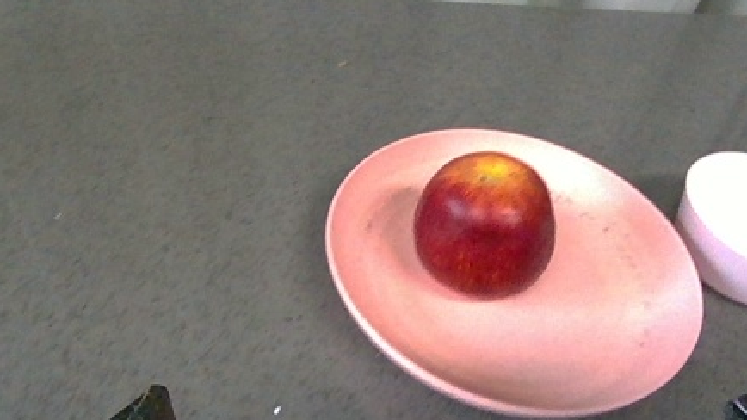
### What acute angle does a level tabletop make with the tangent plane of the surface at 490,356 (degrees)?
1

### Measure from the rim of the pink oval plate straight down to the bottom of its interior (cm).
2

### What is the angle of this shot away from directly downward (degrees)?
49

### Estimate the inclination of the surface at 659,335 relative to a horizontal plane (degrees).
37

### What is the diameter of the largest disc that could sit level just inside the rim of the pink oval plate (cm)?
21

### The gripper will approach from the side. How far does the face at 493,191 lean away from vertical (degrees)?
76

